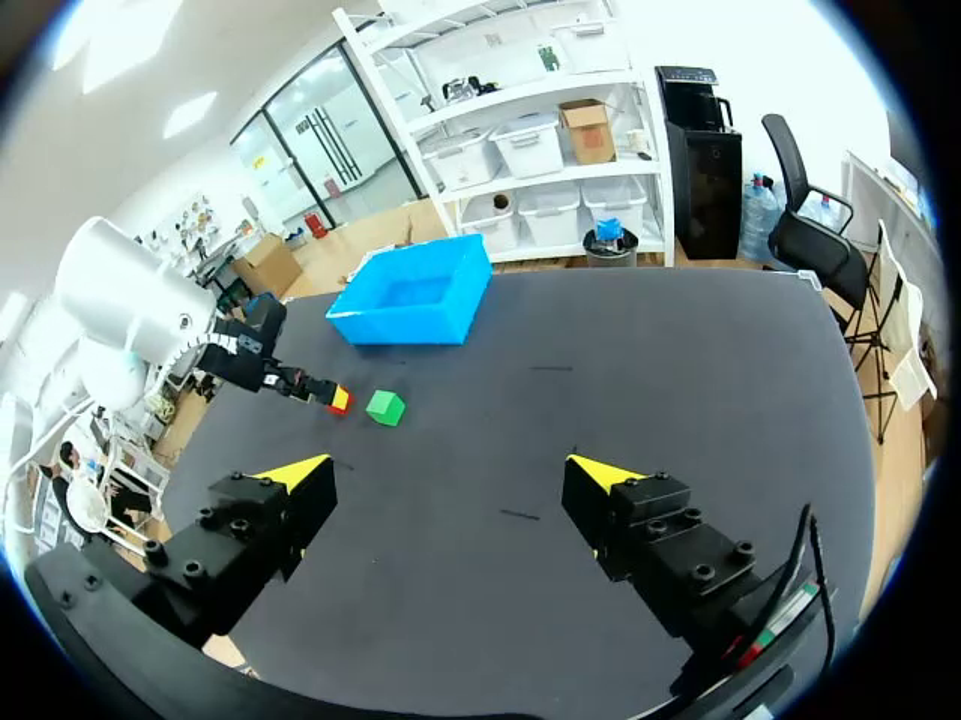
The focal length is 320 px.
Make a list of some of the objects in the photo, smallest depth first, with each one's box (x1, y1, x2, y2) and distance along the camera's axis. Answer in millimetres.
1. green cube: [366, 390, 405, 426], 353 mm
2. blue plastic bin: [326, 234, 493, 345], 526 mm
3. brown cardboard box: [560, 99, 616, 165], 1020 mm
4. white plastic storage box: [491, 112, 563, 178], 1084 mm
5. white storage shelf: [440, 158, 661, 202], 1125 mm
6. black trash can: [583, 230, 638, 267], 1203 mm
7. white plastic storage box: [423, 129, 502, 190], 1243 mm
8. white plastic storage box: [581, 176, 647, 238], 1261 mm
9. white plastic storage box: [518, 182, 581, 246], 1364 mm
10. white plastic storage box: [461, 194, 520, 255], 1532 mm
11. brown cardboard box: [231, 234, 302, 298], 2943 mm

